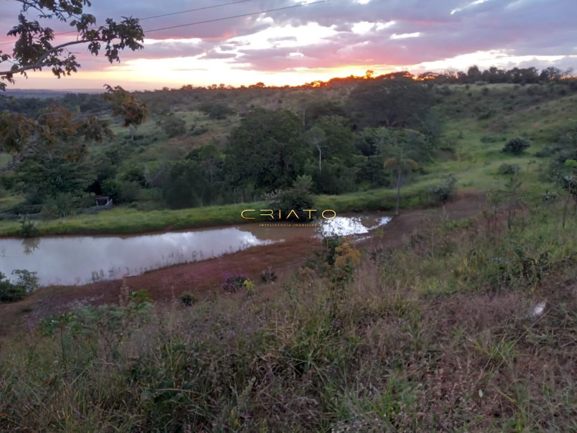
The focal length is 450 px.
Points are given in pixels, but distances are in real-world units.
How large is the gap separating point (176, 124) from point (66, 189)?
53.0 feet

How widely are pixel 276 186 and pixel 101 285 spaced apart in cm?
1218

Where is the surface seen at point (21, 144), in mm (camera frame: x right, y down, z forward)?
(-2955, -802, 5012)

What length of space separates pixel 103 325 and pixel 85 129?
3.42m

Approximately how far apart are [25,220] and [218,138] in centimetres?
1685

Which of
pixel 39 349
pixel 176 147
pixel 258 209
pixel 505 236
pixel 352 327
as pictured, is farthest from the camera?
pixel 176 147

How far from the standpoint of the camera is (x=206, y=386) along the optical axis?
2.21 m

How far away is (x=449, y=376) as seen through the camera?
7.21ft

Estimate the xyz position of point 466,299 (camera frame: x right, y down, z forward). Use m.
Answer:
(1.21, 0.56, 3.07)

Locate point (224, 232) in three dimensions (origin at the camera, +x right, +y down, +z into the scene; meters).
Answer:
(-2.53, 0.62, 17.86)

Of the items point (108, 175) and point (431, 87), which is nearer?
point (108, 175)

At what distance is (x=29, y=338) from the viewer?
4.18 meters

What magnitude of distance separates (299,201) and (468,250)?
1401cm

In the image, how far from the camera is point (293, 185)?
21.0 meters

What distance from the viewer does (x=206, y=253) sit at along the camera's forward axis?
15.3 m

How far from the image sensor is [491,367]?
2303mm

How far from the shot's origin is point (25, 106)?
19.7m

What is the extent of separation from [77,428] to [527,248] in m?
3.92

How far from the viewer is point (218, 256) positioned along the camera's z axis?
14.6 metres

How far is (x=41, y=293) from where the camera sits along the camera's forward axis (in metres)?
11.2

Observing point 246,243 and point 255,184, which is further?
point 255,184

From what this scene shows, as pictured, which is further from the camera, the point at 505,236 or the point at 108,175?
the point at 108,175

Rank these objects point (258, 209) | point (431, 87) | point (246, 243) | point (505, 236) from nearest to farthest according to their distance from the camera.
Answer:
point (505, 236)
point (246, 243)
point (258, 209)
point (431, 87)
